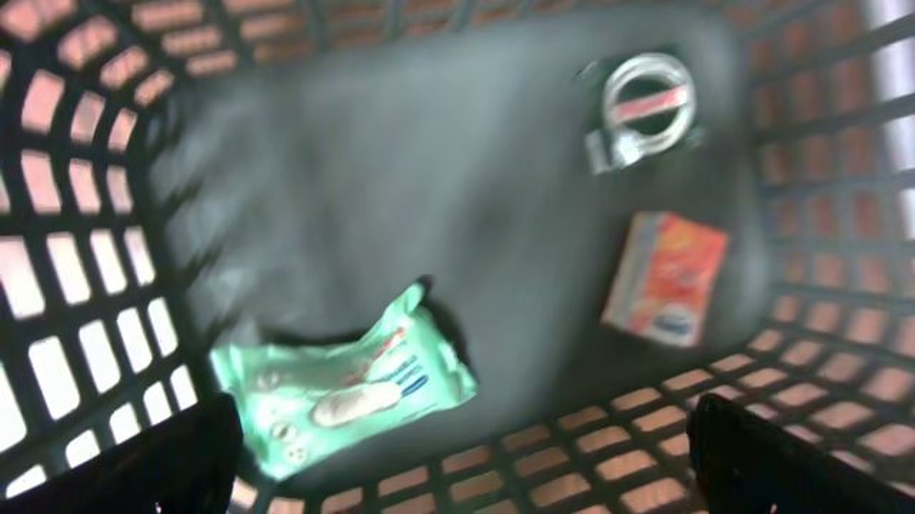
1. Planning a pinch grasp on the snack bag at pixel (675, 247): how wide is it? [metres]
roughly 0.054 m
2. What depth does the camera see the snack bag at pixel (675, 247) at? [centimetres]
roughly 27.8 cm
